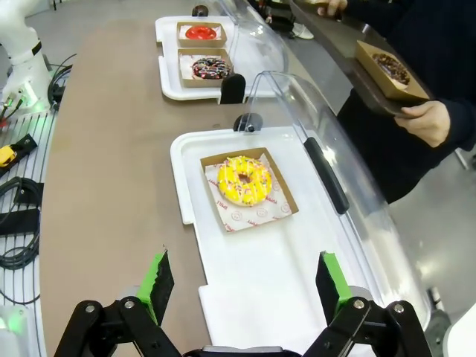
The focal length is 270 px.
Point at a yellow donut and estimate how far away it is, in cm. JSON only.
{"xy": [243, 178], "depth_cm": 46.0}
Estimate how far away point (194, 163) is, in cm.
47.6
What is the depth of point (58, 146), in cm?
45.7
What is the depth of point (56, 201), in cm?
39.8
